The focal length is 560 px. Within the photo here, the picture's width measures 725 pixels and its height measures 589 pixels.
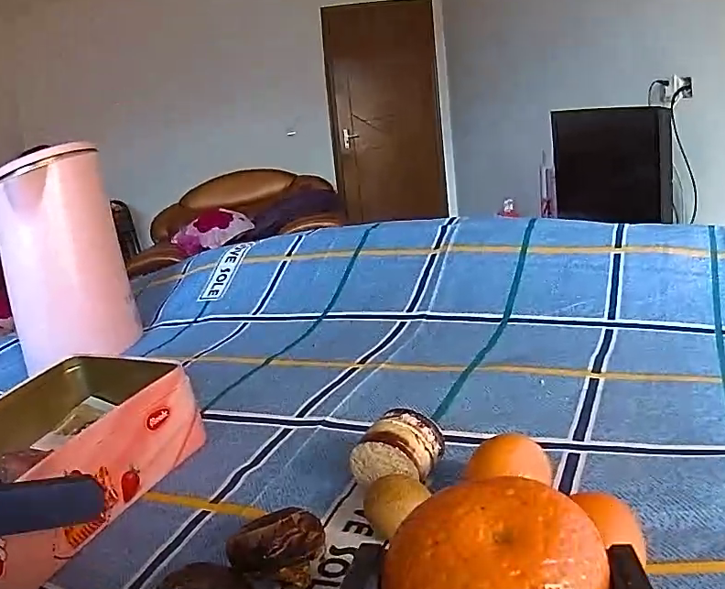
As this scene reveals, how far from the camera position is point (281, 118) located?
13.899 ft

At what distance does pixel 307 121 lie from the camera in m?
4.28

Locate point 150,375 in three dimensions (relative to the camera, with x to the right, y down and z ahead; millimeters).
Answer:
(-133, 43, 330)

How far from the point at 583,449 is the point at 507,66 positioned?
3.16 m

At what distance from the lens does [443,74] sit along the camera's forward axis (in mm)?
4348

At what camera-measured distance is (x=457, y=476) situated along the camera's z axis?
235 millimetres

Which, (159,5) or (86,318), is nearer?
(86,318)

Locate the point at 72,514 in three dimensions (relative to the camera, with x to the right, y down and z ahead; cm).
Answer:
(-11.5, 7.4, 18.3)

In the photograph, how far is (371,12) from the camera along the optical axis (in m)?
4.16

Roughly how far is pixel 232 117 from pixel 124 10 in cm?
139.1

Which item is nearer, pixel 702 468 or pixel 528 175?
pixel 702 468

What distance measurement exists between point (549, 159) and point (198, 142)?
9.256 ft

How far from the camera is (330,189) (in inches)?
154.73

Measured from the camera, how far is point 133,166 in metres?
4.15

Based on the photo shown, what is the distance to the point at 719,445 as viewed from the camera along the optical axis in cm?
21.1

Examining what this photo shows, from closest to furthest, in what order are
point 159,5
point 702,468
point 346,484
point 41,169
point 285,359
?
point 702,468
point 346,484
point 285,359
point 41,169
point 159,5

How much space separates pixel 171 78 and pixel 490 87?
2417mm
